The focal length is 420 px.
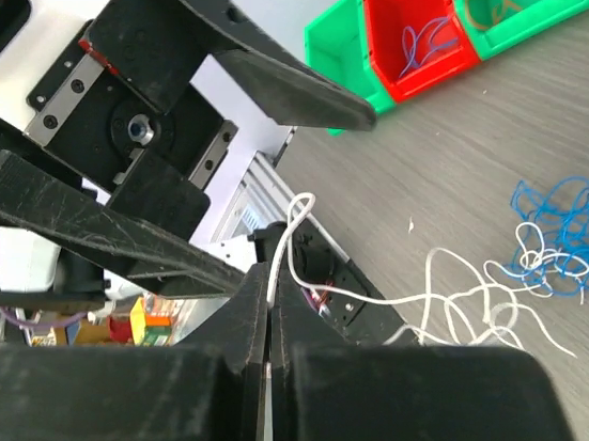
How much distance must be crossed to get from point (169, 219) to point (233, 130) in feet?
0.218

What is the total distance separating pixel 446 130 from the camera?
1.804 feet

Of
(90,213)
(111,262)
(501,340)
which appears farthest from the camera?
(501,340)

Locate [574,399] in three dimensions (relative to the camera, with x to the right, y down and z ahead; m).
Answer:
(0.267, 0.172, 0.405)

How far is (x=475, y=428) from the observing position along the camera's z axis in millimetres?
31

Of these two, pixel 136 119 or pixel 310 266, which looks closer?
pixel 136 119

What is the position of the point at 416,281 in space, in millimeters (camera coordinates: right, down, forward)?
(158, 79, 551)

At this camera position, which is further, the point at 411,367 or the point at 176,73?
the point at 176,73

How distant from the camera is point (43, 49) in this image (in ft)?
0.583

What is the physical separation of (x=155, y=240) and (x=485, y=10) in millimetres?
511

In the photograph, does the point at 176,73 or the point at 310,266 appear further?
the point at 310,266

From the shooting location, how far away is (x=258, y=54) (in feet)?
0.635

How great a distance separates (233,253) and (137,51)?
384 millimetres

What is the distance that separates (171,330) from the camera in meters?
1.034

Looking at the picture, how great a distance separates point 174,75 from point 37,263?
0.292 m

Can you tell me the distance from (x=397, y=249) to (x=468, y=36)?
274mm

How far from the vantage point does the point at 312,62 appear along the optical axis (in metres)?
0.661

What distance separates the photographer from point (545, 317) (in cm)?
43.4

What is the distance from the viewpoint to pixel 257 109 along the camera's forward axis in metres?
0.813

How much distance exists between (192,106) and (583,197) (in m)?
0.397

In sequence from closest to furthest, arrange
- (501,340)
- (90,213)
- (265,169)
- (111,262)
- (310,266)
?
(90,213) → (111,262) → (501,340) → (310,266) → (265,169)

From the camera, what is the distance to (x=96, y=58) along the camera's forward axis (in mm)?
184

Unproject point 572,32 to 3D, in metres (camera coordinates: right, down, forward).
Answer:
(0.295, -0.200, 0.454)
